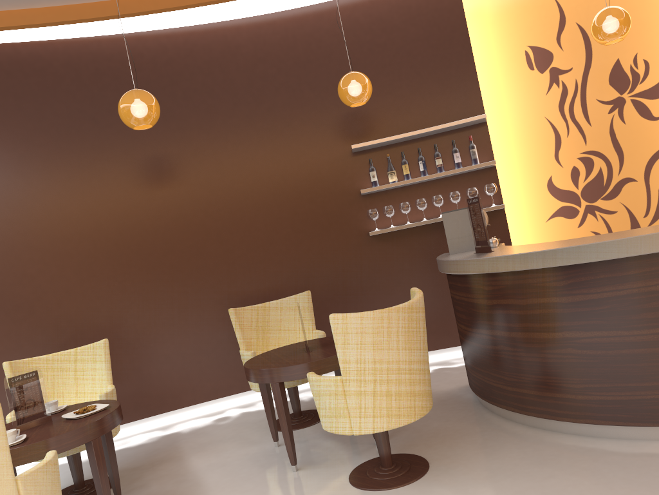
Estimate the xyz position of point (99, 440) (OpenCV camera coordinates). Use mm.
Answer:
(-1278, 1071, 3170)

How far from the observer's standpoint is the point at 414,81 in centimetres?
574

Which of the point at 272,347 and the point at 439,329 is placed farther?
the point at 439,329

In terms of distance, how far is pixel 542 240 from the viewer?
6223 millimetres

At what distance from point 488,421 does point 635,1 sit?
447 cm

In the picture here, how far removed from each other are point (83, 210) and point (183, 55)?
5.95ft

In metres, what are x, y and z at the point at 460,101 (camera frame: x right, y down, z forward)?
(1.30, -1.44, 5.66)

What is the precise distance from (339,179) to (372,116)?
0.71 m

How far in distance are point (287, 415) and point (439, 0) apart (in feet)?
14.0

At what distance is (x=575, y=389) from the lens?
3239 millimetres

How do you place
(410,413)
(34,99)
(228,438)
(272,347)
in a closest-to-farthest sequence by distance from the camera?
(410,413), (228,438), (272,347), (34,99)

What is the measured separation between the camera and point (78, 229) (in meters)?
5.38

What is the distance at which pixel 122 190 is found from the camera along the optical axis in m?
5.51

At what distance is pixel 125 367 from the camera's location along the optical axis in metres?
5.44

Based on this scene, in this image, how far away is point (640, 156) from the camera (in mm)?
5743

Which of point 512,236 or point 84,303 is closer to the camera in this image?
point 84,303

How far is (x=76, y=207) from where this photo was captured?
212 inches

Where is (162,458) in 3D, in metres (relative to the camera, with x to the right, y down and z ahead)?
(-1.31, 1.65, 4.46)

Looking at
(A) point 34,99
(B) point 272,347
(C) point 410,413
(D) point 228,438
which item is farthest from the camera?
(A) point 34,99

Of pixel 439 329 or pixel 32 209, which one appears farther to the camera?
pixel 439 329

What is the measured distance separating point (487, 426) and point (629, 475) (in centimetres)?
108

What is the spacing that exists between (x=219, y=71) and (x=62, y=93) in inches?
59.2

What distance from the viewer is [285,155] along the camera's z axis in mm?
5817
